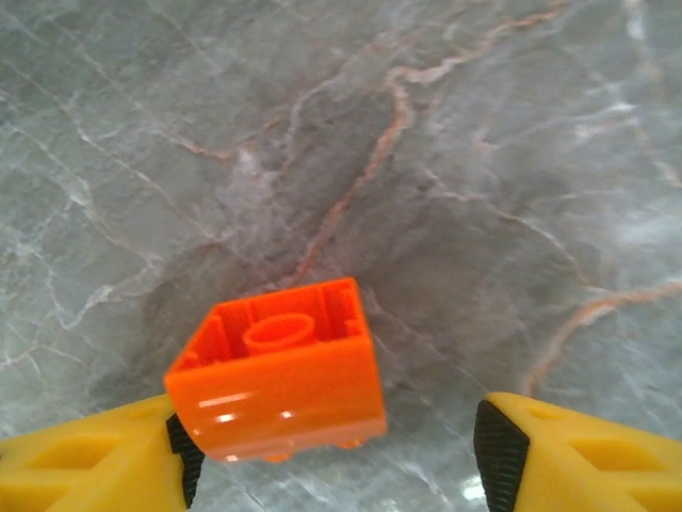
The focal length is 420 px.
Question: From the desk at (512, 160), how far is the orange brick at (279, 371)? I need it in mm.
Answer: 63 millimeters

Question: In three-dimensional space, how far apart are the spot at (21, 148) and the spot at (539, 258)? I need it in mm.
Answer: 110 millimeters

Question: the depth at the orange brick at (279, 371)? I need it in mm.
Answer: 62 millimeters

